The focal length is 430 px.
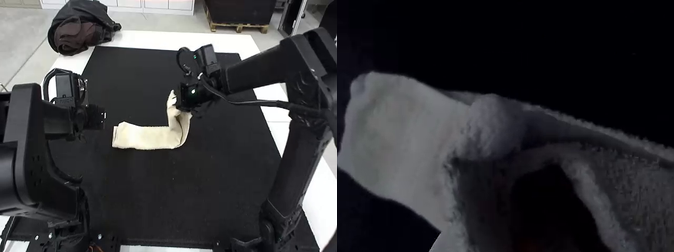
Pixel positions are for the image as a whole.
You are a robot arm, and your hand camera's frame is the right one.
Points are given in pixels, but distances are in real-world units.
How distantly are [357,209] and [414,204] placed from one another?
0.068 metres

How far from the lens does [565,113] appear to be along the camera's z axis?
0.255 meters

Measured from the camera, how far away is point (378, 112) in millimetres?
332

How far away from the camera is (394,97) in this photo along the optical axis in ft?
1.065

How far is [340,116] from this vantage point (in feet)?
1.232

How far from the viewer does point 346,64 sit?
39.2cm

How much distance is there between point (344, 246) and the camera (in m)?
0.331

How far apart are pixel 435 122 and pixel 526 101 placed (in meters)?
0.068

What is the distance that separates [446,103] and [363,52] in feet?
0.467

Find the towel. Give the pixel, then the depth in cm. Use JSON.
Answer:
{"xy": [392, 139], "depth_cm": 32.1}

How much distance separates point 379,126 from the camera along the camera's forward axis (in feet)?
1.084

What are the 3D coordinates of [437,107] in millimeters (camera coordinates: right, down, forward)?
(-47, -13, 296)

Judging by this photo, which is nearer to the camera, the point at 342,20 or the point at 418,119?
the point at 418,119

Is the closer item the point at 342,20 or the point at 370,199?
the point at 370,199

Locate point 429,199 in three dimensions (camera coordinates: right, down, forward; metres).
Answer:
(-0.052, 0.050, 0.286)

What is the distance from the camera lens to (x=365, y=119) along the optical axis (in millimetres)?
337

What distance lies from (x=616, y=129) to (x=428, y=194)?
0.135 metres

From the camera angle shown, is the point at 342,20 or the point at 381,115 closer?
the point at 381,115
